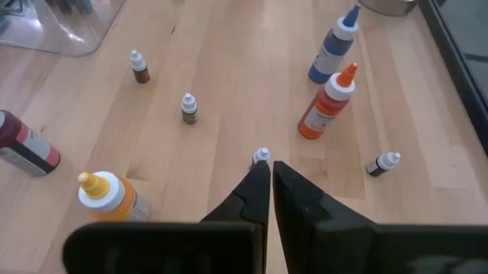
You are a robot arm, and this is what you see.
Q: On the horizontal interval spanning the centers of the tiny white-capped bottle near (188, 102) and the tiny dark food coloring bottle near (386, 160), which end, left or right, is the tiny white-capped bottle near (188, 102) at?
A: left
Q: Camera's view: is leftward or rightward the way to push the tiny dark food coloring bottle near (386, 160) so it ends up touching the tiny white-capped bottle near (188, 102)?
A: leftward
